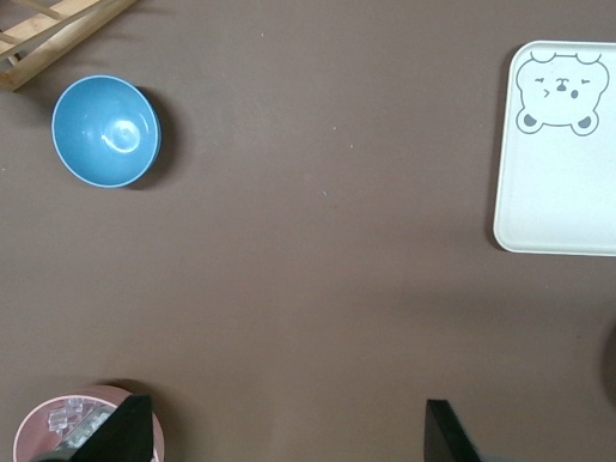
### What distance is the pink bowl at pixel x=43, y=425 from the camera at in metres? Digits only.
0.635

### What distance separates the spot at x=566, y=226 from the camera in metres? Digits only.
0.605

### What depth would a depth sensor at the camera report for the spot at x=334, y=329 in metres? Digits only.
0.651

### Estimate depth: the spot at x=220, y=327. Report lengths in metres. Digits only.
0.663

